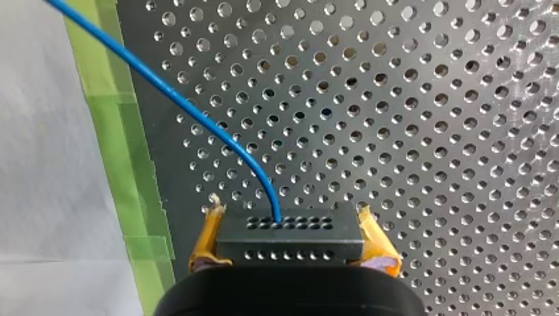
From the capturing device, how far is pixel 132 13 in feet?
0.91

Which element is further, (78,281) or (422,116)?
(78,281)

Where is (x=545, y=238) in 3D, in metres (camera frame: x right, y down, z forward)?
(0.211, 0.056, 0.319)

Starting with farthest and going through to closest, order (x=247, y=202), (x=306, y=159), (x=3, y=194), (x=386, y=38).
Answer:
1. (x=3, y=194)
2. (x=247, y=202)
3. (x=306, y=159)
4. (x=386, y=38)

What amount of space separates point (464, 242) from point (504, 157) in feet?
0.26

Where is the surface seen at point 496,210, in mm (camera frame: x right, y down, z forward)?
(168, 32, 312)

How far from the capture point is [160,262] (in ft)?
1.20

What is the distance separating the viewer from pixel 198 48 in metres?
0.28

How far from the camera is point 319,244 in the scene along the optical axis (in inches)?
4.28

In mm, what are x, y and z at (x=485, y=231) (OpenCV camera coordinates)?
(164, 50, 320)

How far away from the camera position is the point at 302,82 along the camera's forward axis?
28.4 cm

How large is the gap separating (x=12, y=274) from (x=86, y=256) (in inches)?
3.88

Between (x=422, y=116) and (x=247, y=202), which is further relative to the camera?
(x=247, y=202)

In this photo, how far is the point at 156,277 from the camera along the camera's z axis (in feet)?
1.22

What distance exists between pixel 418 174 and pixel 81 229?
298 mm

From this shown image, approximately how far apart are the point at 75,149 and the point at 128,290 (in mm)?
146

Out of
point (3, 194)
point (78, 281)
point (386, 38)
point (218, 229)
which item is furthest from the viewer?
point (78, 281)

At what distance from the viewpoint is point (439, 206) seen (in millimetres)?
315

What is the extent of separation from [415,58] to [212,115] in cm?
15.0

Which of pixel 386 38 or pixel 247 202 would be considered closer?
pixel 386 38

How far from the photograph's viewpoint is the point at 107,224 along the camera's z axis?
35.6 centimetres

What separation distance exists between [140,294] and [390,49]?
0.31 metres

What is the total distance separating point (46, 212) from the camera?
1.191ft
